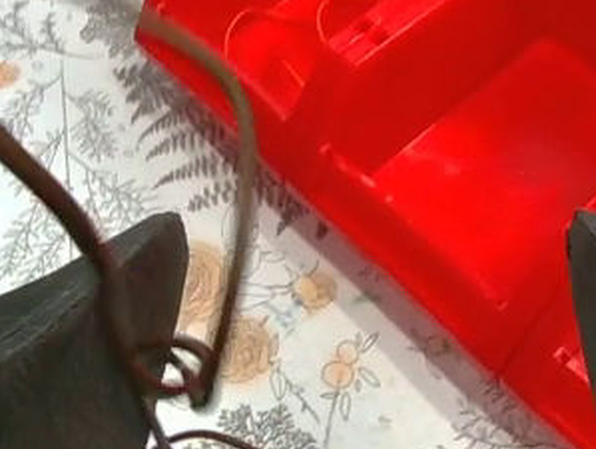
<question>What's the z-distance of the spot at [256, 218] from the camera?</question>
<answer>I'd estimate 36.8 centimetres.</answer>
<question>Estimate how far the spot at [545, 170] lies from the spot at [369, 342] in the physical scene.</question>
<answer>My estimate is 11.4 centimetres.</answer>
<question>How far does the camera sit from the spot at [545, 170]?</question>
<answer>Maybe 35.5 centimetres.</answer>
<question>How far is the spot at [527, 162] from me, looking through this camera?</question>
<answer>I'd say 35.8 centimetres.</answer>
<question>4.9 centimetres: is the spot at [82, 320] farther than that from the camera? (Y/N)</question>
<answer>Y</answer>
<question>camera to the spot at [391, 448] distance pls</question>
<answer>About 30.8 centimetres.</answer>
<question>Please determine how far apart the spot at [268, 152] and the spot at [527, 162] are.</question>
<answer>I'd say 12.1 centimetres.</answer>
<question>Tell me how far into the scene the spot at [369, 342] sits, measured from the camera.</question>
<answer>33.0 centimetres.</answer>
